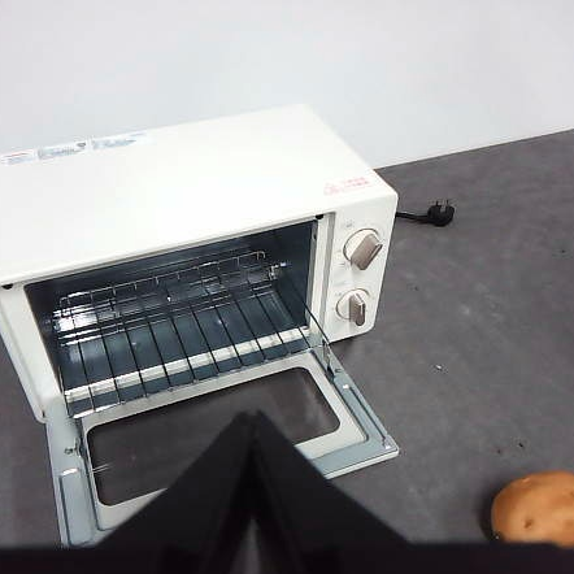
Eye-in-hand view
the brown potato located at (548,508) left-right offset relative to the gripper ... right by 23.3 cm
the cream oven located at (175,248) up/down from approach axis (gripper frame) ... down by 4.9 cm
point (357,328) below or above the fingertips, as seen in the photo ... above
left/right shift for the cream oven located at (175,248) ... left by 6.2 cm
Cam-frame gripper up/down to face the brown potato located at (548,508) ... down
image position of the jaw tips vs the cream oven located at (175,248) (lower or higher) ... lower
